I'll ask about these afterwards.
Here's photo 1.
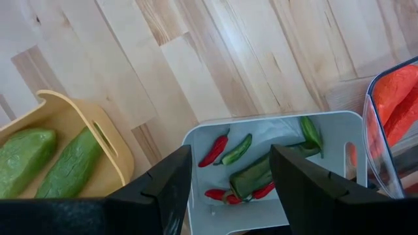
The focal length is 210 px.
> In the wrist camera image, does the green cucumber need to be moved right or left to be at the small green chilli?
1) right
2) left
1
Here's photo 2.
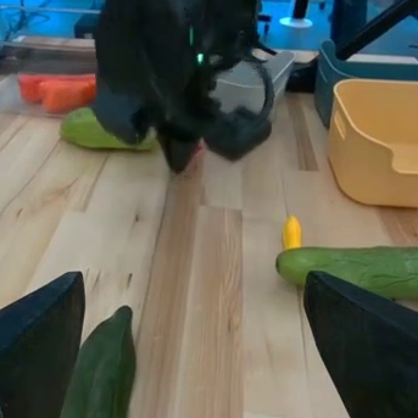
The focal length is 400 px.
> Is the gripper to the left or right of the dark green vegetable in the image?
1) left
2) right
2
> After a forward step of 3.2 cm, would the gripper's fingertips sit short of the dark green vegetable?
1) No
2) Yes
2
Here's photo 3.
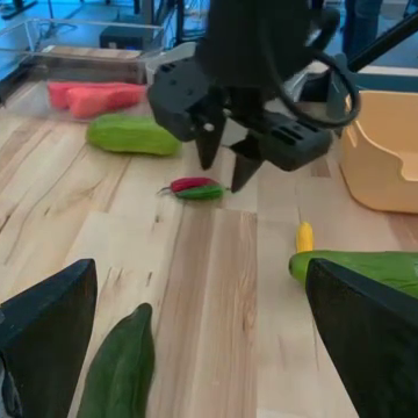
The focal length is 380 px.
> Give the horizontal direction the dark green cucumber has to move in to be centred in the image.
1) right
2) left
1
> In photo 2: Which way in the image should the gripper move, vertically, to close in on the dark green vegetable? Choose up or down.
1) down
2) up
1
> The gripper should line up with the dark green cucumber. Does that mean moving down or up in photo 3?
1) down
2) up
1
